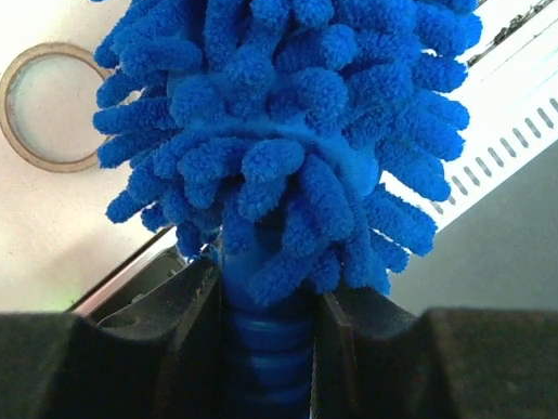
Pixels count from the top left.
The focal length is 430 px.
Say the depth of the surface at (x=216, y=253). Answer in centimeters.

approx. 12.4 cm

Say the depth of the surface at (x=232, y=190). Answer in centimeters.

approx. 9.9 cm

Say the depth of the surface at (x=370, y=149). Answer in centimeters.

approx. 10.3 cm

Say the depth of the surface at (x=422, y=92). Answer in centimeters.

approx. 10.3 cm

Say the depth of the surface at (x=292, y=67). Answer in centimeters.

approx. 9.2 cm

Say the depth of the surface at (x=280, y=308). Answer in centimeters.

approx. 10.0 cm

